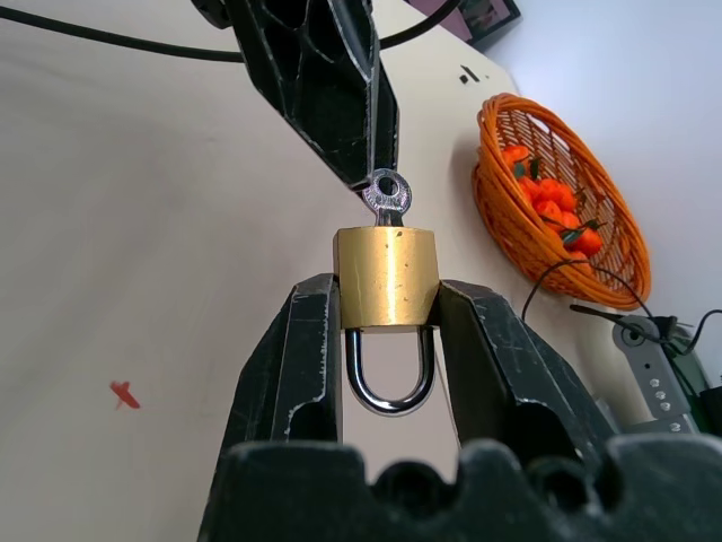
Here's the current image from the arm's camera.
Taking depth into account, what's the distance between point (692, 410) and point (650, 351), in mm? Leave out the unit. 61
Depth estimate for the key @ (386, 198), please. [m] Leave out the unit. 0.112
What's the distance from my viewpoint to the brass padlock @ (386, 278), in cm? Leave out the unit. 9.5
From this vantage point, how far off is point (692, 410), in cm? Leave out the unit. 40.5
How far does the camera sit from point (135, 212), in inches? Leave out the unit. 9.4
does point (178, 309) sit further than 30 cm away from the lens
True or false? False.
